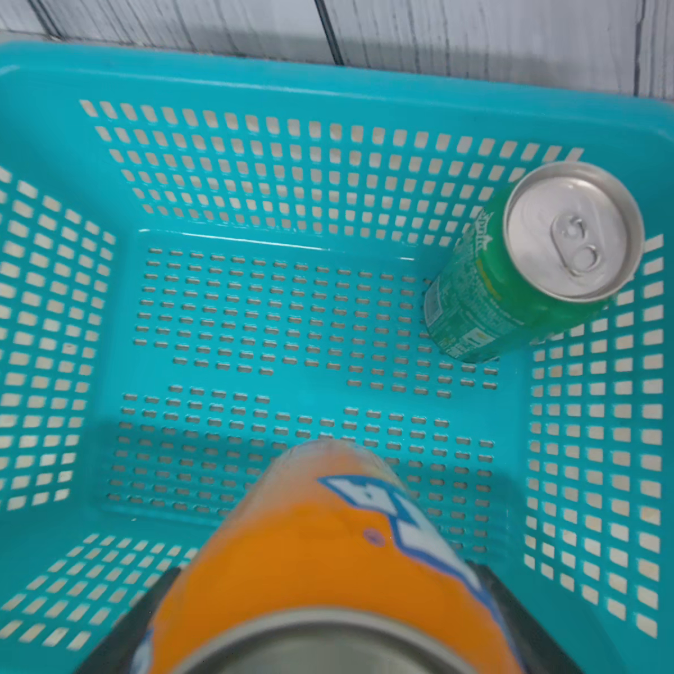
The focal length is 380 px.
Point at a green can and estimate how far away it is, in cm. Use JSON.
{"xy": [524, 263], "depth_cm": 15.0}
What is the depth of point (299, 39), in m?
0.270
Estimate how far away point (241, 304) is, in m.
0.264
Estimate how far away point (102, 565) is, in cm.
20.9
